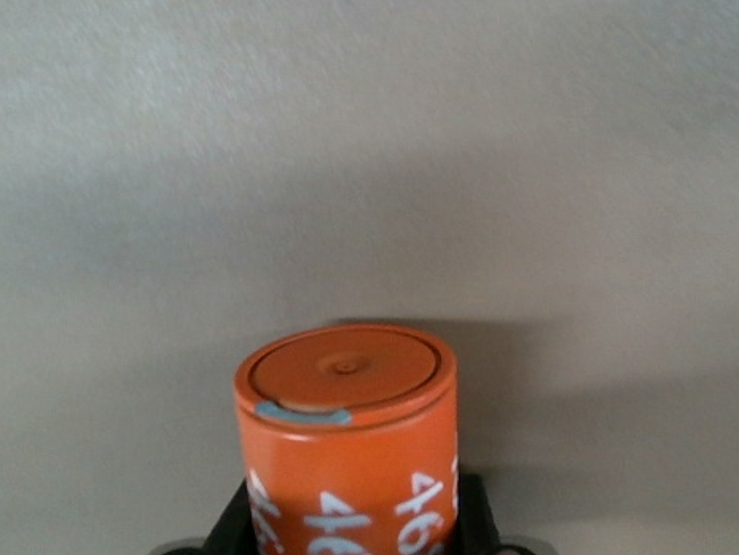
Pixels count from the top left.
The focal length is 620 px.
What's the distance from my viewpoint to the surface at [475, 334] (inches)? 5.8
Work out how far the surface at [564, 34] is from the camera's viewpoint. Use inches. 4.8
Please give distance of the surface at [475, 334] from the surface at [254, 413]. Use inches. 2.3
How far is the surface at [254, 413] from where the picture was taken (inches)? 4.4
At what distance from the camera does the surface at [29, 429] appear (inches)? 7.3
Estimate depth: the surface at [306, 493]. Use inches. 4.4
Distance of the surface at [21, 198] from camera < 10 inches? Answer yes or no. Yes.
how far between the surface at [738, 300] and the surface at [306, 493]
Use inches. 3.9
